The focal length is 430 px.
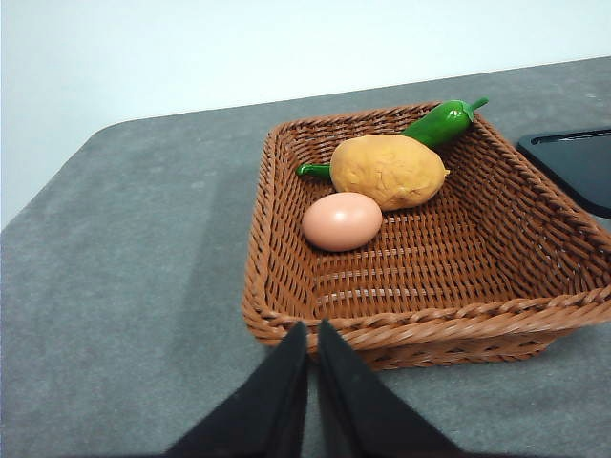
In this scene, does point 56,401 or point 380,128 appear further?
point 380,128

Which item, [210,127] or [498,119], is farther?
[210,127]

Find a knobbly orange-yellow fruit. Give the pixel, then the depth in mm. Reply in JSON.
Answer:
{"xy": [389, 171], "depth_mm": 332}

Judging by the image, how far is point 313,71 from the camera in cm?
69.2

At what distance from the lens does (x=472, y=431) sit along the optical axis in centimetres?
21.3

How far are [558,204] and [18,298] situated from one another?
0.390 meters

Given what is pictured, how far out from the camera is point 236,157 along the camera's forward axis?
528 mm

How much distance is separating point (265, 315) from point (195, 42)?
1.856 ft

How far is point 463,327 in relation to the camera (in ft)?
0.632

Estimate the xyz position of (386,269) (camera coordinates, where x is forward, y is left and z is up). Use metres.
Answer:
(0.307, -0.052, -0.028)

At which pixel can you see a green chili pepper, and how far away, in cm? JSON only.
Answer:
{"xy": [438, 123], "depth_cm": 38.1}

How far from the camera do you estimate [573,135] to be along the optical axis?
0.474 metres

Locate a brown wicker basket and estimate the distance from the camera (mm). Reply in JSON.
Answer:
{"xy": [287, 277], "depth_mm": 271}

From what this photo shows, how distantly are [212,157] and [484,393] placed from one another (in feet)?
1.356

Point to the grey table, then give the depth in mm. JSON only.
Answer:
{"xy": [115, 248], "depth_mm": 384}

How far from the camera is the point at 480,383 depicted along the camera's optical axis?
236 millimetres

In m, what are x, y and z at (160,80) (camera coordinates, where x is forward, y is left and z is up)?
(0.672, 0.234, 0.230)

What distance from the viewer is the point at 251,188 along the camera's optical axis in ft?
1.499

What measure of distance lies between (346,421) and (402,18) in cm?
70.1

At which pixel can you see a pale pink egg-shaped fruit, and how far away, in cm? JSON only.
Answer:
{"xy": [343, 219], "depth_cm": 30.7}

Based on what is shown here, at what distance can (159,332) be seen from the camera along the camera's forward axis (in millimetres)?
292

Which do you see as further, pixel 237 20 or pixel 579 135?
pixel 237 20
